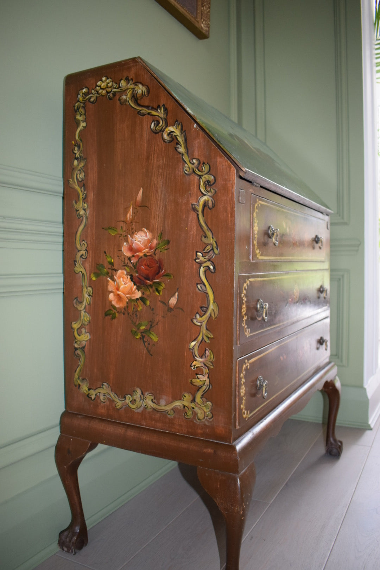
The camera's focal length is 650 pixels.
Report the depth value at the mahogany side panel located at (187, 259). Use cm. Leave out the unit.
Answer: 120.4
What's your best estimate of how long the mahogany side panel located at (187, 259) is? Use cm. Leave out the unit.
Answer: 70.0
